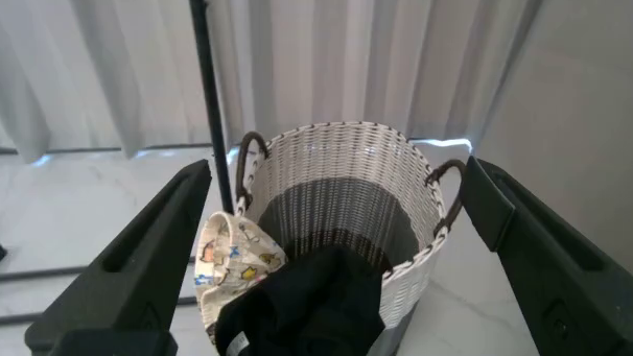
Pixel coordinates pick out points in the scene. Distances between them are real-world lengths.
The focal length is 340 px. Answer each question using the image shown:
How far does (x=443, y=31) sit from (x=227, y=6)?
812 millimetres

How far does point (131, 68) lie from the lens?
128.6 cm

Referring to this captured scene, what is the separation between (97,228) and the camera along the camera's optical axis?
3.592ft

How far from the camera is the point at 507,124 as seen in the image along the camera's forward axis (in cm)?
121.7

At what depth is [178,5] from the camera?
1.168m

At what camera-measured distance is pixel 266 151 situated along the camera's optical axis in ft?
1.981

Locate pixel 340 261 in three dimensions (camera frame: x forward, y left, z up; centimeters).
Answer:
(39.9, -2.7, -9.8)

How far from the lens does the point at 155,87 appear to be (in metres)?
1.339

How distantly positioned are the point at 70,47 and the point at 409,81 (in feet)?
4.281

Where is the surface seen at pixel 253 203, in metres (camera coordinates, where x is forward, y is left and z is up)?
(0.560, 0.106, -0.042)

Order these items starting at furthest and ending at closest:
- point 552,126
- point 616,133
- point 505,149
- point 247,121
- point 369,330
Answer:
point 247,121
point 505,149
point 552,126
point 616,133
point 369,330

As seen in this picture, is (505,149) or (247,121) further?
(247,121)

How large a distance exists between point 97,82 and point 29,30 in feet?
0.850

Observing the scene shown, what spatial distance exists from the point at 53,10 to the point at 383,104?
4.183 ft

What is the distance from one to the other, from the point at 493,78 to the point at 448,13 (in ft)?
1.154

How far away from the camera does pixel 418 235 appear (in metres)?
0.640

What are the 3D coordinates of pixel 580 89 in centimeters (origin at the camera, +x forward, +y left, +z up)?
(95.6, -74.8, 25.2)

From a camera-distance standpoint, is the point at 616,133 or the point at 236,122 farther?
the point at 236,122

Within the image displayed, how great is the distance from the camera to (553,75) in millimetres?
1043

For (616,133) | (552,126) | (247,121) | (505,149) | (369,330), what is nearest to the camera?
(369,330)

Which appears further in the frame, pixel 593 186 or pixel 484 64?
pixel 484 64

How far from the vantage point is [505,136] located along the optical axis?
1.224m

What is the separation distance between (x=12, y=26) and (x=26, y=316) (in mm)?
1008
